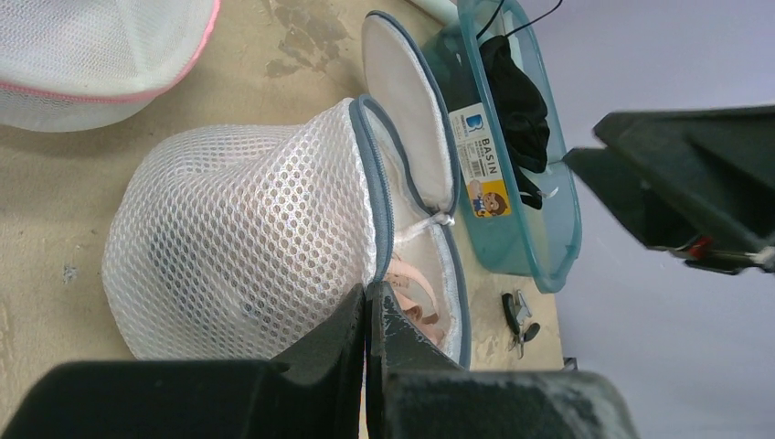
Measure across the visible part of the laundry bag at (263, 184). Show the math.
Real size: about 17.7 cm
Opposite edges: (131, 181), (458, 190)
Apparent size = sqrt((458 - 131)^2 + (190 - 181)^2) = 327 px
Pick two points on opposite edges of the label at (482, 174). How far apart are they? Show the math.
Real size: about 12.3 cm
Opposite edges: (465, 108), (493, 216)
Apparent size = sqrt((493 - 465)^2 + (216 - 108)^2) = 112 px
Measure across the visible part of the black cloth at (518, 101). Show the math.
Real size: about 18.8 cm
Opposite edges: (500, 35), (539, 172)
Apparent size = sqrt((539 - 500)^2 + (172 - 35)^2) = 142 px
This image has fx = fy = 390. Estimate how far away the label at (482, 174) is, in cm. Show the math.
Depth = focal length * real size / apparent size = 390 * 12.3 / 112 = 42.8 cm
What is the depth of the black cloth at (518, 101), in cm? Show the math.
Depth = focal length * real size / apparent size = 390 * 18.8 / 142 = 51.6 cm
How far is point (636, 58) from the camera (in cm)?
66.7
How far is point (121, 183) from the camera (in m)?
0.20
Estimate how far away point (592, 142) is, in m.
0.71
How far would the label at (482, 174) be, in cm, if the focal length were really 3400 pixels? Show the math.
Depth = focal length * real size / apparent size = 3400 * 12.3 / 112 = 373.4 cm
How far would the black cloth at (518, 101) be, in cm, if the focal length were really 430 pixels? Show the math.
Depth = focal length * real size / apparent size = 430 * 18.8 / 142 = 56.9 cm
